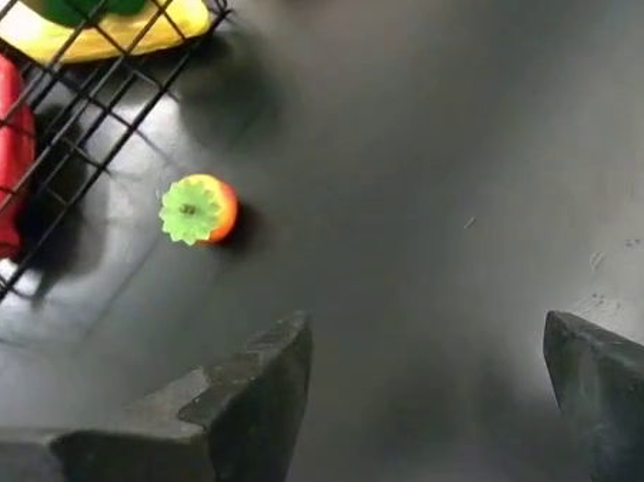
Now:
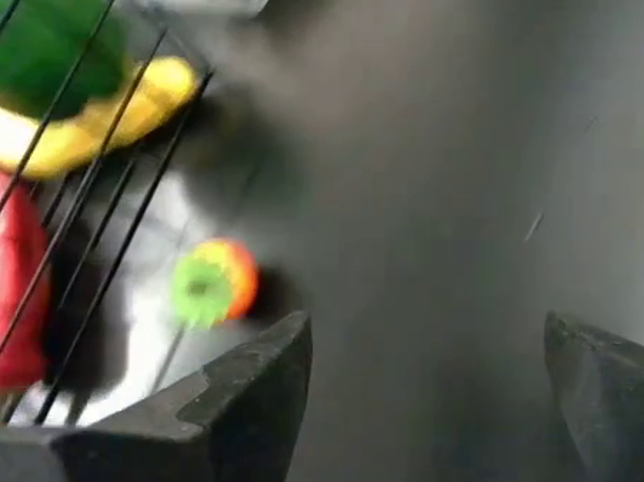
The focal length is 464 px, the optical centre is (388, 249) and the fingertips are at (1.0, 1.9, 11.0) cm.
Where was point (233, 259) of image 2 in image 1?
[222, 193]
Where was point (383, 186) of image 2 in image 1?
[360, 158]
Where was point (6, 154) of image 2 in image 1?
[17, 42]
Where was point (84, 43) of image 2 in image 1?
out of view
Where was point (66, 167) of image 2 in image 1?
[66, 63]
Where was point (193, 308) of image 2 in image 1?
[178, 226]
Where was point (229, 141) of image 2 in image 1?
[229, 80]
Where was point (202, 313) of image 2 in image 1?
[186, 232]
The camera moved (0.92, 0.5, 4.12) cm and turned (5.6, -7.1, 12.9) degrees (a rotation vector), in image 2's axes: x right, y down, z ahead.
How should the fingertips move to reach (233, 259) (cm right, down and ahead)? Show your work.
Same point in image 1: (222, 193)
Lens distortion: small
Corrected for the turn = (222, 193) rotated by (-5.6, 7.1, -12.9) degrees = (282, 270)
Shift in x = 282 - 233 = 49 px
Pixels from centre = 282 - 388 = -106 px
Depth = (focal length × move right - pixels from centre × move ahead) / shift = (464 × 0.92 - (-106) × 4.12) / 49 = (426.88 - (-436.72)) / 49 = 863.6 / 49 = 17.6 cm
Right of the camera = (x - centre x) × depth / focal length = (233 - 388) × 17.6 / 464 = -5.9 cm
Down from the camera = (y - centre y) × depth / focal length = (259 - 249) × 17.6 / 464 = 0.4 cm
From the fingertips = (right, down, depth) - fingertips = (-5.9, 0.4, 17.6) - (1.0, 1.9, 11.0) = (-6.9, -1.5, 6.6) cm
Between the fingers? no
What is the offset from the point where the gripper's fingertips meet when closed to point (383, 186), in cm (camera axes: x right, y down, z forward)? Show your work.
Same point in image 1: (360, 158)
Lens distortion: small
Corrected for the turn = (360, 158) rotated by (-5.6, 7.1, -12.9) degrees = (403, 206)
Shift in x = 403 - 383 = 20 px
Pixels from centre = 403 - 388 = 15 px
Depth = (focal length × move right - pixels from centre × move ahead) / shift = (464 × 0.92 - 15 × 4.12) / 20 = (426.88 - 61.8) / 20 = 365.08 / 20 = 18.3 cm
Right of the camera = (x - centre x) × depth / focal length = (383 - 388) × 18.3 / 464 = -0.2 cm
Down from the camera = (y - centre y) × depth / focal length = (186 - 249) × 18.3 / 464 = -2.5 cm
From the fingertips = (right, down, depth) - fingertips = (-0.2, -2.5, 18.3) - (1.0, 1.9, 11.0) = (-1.2, -4.4, 7.3) cm
Between the fingers? no
